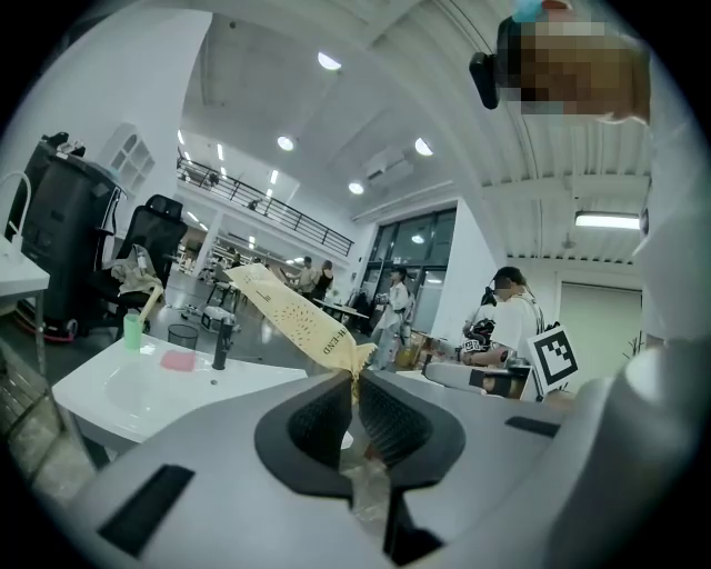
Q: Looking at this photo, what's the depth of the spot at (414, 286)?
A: Around 15.7 ft.
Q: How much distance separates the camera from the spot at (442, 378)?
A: Around 0.6 ft.
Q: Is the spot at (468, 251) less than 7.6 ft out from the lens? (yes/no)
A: No.
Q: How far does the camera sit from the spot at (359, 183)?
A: Around 19.0 ft.
